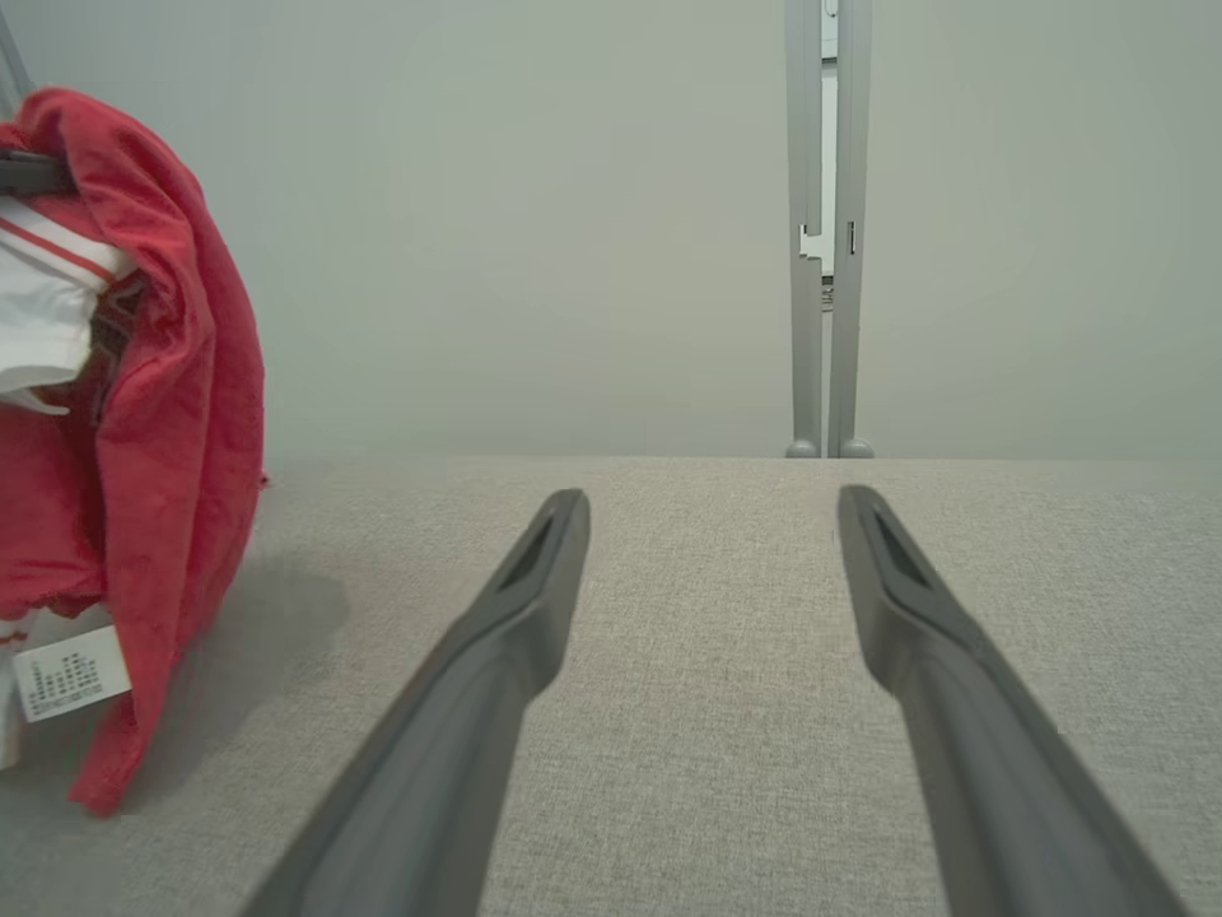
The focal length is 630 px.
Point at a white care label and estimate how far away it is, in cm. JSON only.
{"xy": [71, 673], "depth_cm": 21.7}
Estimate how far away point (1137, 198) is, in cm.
60.6
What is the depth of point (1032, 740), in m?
0.066
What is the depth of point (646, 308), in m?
0.770
